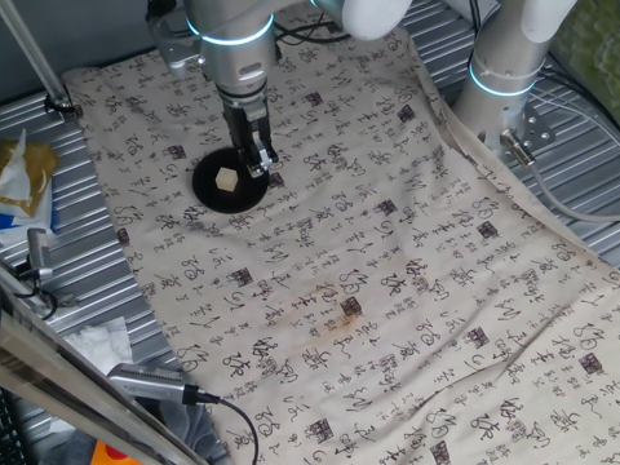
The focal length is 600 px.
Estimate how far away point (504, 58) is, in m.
1.009
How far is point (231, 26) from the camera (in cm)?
66.3
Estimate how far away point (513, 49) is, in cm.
98.6
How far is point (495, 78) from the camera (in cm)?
105.2
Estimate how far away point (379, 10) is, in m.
0.632
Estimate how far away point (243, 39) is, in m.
0.688
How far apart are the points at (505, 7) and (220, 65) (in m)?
0.485
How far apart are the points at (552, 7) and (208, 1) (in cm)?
53.3
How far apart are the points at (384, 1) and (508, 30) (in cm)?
41.1
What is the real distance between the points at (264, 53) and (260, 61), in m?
0.011
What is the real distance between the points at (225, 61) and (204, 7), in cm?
7.8
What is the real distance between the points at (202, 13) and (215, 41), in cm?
4.9
